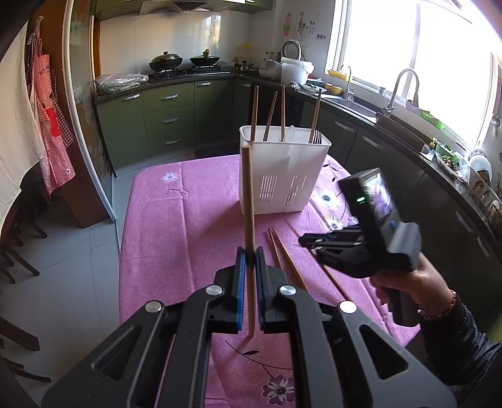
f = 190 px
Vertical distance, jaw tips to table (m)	0.161
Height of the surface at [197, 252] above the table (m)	0.000
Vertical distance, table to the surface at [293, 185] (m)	0.074
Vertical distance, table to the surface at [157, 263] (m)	0.000
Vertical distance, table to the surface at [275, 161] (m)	0.124
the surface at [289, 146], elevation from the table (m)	0.153
